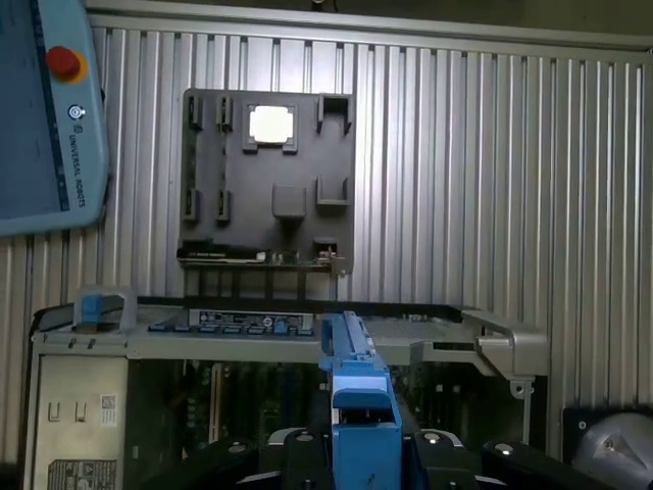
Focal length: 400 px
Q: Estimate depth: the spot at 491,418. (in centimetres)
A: 41.0 centimetres, roughly.
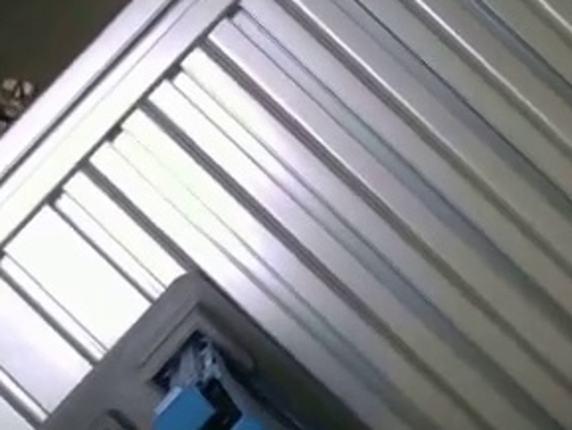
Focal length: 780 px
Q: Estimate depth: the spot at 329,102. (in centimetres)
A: 36.6 centimetres, roughly.
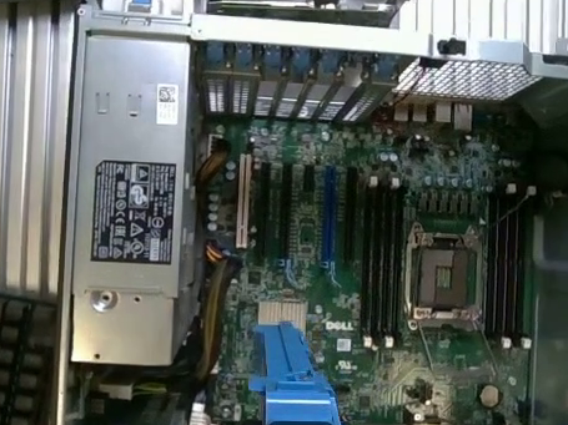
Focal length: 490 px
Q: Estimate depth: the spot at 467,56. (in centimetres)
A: 34.1 centimetres, roughly.
